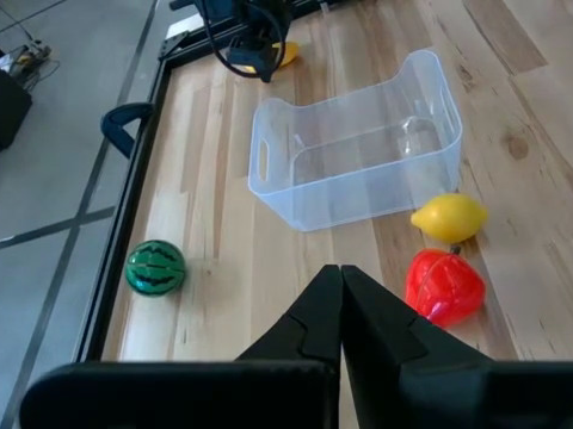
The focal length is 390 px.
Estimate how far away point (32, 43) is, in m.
3.694
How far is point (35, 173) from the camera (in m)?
2.647
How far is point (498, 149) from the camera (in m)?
0.383
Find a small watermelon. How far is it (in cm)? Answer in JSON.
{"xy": [155, 268], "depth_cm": 40.1}
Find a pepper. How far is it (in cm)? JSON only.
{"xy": [444, 284], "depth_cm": 29.3}
